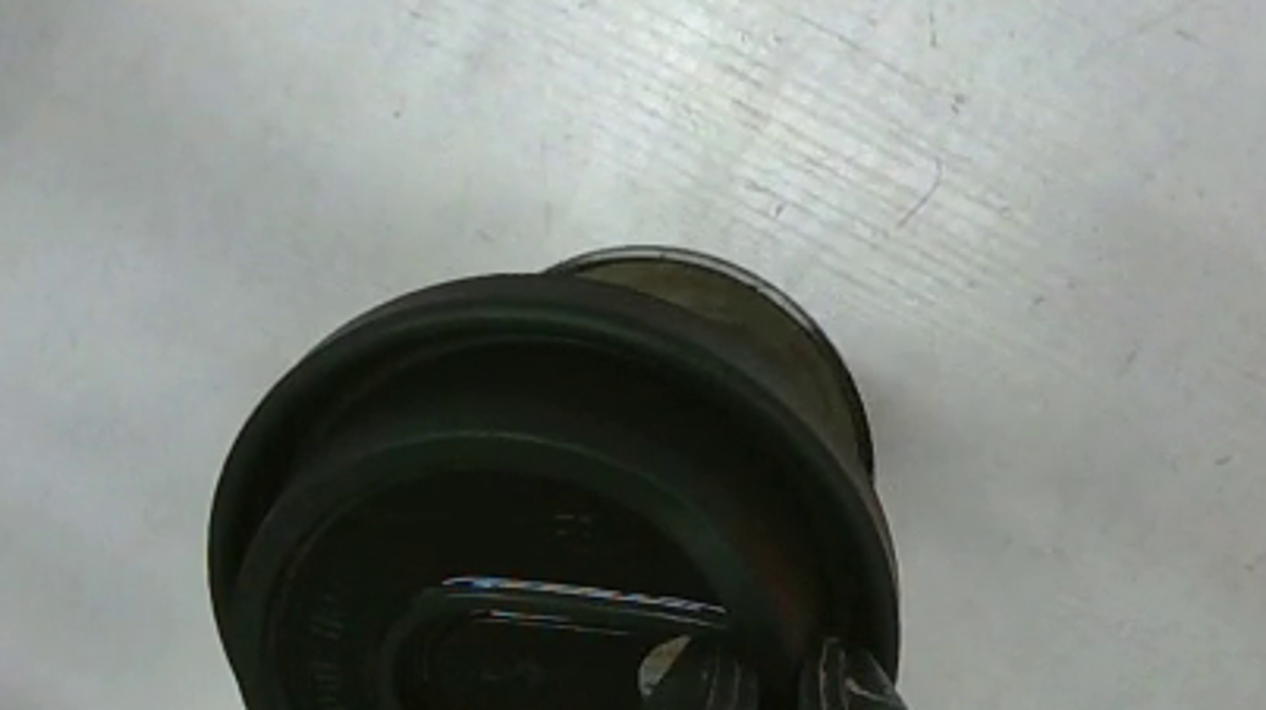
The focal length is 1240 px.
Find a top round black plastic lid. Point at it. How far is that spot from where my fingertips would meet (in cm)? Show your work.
Where the fingertips would meet: at (757, 595), depth ~ 14.9 cm
Top round black plastic lid: at (526, 482), depth ~ 13.5 cm
Ahead = object depth - fingertip depth = 13.5 - 14.9 = -1.4 cm
Right of the fingertips ~ -2.5 cm
Down from the fingertips ~ -1.4 cm
Straight-line distance = sqrt(ahead**2 + right**2 + down**2) = sqrt((-1.4)**2 + (-2.5)**2 + (-1.4)**2) = 3.2 cm
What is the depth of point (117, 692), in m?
0.358
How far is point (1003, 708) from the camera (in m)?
0.336
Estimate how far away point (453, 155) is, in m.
0.332
